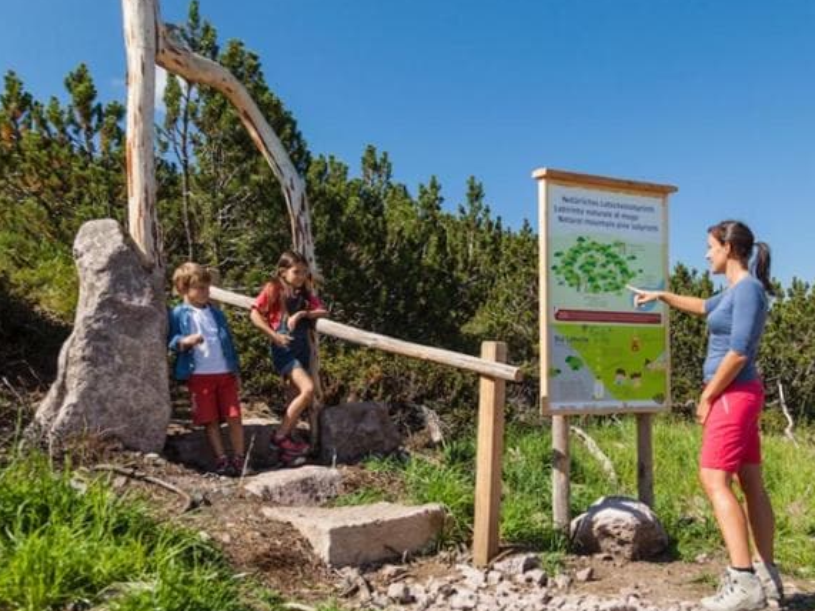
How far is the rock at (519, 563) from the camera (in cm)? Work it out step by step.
Edges: (493, 569), (539, 556)
True size ~ 25.7 cm
Apparent size = sqrt((539 - 493)**2 + (569 - 556)**2) = 48 px
Focal length ~ 870 px
Distance from the camera = focal length * true size / apparent size = 870 * 25.7 / 48 = 465.8 cm
